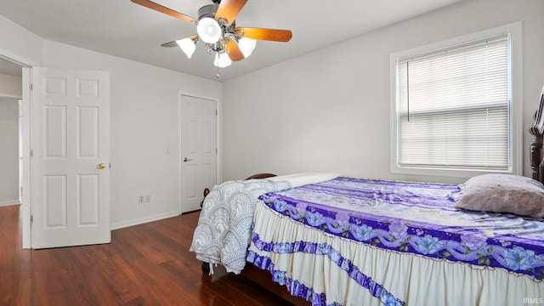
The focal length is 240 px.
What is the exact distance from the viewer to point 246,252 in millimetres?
1820

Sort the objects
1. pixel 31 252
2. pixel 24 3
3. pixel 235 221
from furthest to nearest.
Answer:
pixel 31 252
pixel 24 3
pixel 235 221

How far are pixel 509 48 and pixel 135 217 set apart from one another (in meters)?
4.79

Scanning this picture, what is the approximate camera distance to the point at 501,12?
2.08m

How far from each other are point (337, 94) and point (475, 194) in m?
1.99

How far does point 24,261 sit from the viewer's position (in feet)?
8.04

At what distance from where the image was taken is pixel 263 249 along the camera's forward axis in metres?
1.76

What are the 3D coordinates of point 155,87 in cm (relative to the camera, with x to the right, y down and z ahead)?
(-189, -105, 390)

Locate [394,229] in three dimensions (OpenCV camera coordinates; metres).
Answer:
(0.64, 0.39, 1.25)

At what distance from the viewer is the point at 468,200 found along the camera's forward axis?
1.45 m

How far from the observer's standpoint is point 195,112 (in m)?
4.44

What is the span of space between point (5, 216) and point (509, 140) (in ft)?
23.0

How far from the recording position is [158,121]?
12.9ft

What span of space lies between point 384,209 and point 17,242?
163 inches

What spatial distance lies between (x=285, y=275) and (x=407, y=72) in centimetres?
240

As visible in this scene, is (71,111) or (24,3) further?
(71,111)

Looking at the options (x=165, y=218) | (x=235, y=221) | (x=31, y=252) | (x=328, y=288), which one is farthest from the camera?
(x=165, y=218)

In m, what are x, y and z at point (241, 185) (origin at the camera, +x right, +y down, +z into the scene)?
(-0.25, 0.27, 2.03)

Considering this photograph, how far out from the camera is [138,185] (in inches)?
147

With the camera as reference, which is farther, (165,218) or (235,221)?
(165,218)

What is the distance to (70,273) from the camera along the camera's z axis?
2.21 metres

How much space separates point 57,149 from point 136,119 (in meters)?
1.06

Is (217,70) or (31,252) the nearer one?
(31,252)
